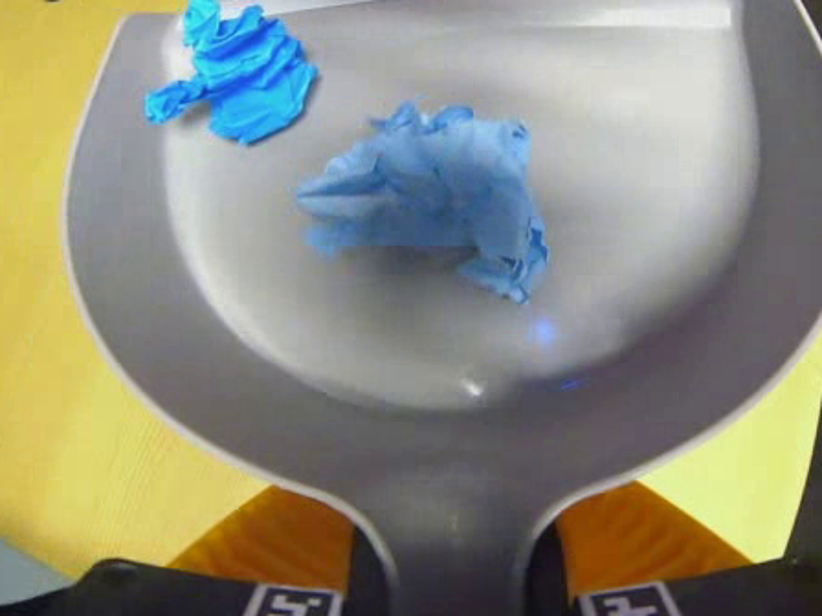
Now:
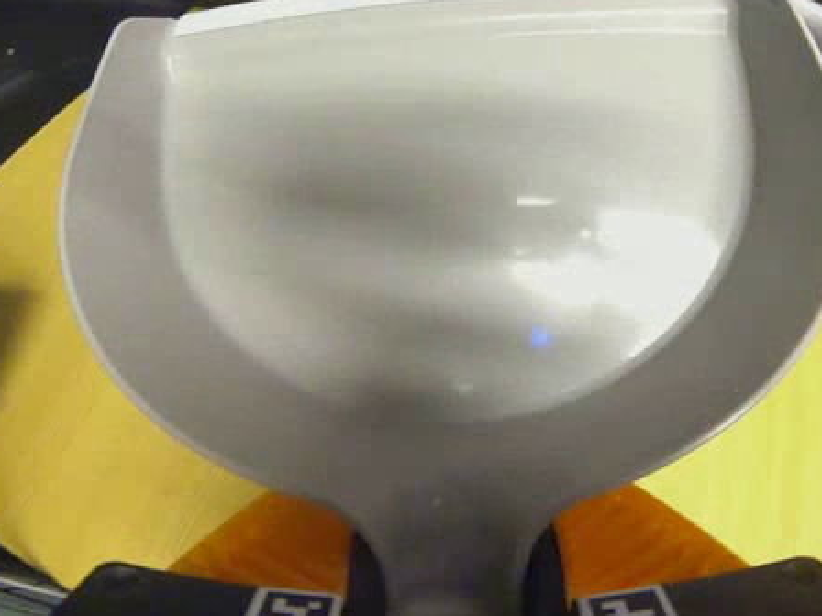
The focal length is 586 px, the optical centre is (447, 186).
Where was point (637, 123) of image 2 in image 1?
moved
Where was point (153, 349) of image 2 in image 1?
moved
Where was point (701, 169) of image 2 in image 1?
moved
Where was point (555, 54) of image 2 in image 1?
moved
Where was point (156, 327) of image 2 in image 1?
moved
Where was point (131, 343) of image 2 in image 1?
moved
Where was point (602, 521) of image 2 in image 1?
on the gripper
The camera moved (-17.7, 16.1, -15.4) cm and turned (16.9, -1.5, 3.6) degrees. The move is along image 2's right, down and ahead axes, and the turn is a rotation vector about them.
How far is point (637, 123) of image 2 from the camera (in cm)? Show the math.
Same point in image 1: it moved, so can't triangulate
Depth ≈ 14.3 cm
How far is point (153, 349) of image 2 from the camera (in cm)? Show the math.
Same point in image 1: it moved, so can't triangulate
Depth ≈ 11.8 cm
